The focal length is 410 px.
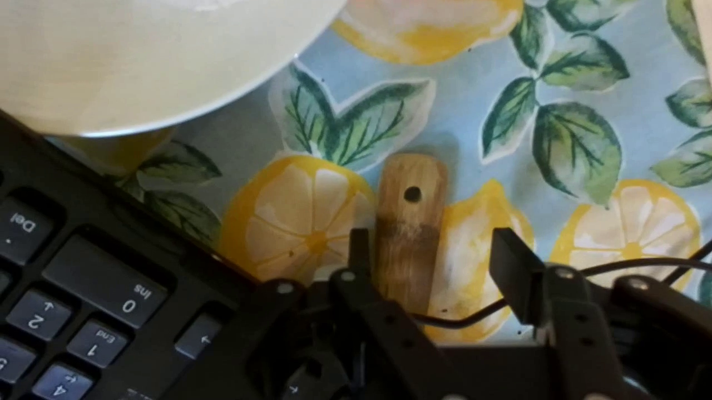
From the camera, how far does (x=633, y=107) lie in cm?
16.8

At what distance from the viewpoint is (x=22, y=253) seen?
0.385 ft

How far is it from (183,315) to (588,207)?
169mm

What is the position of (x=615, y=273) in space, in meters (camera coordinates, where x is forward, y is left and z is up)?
(0.192, -0.121, -0.033)

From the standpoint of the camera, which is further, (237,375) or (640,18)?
(640,18)

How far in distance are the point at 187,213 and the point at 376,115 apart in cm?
8.5

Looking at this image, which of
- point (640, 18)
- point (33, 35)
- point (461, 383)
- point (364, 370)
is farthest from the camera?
point (640, 18)

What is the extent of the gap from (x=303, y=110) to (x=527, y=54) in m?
0.089

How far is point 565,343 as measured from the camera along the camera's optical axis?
0.283ft

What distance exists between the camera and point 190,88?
12.6 centimetres

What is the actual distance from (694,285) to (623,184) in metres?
0.070

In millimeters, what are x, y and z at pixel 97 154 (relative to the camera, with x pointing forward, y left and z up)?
(154, 98, 18)

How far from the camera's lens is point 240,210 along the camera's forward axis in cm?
16.5

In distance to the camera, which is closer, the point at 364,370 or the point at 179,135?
the point at 364,370

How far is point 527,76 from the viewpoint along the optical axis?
0.160 meters

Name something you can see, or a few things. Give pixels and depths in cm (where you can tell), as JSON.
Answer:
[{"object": "thin black cable", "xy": [472, 318]}, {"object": "black keyboard", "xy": [99, 289], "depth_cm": 12.4}]

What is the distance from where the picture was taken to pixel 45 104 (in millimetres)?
124

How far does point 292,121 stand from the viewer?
0.516 ft
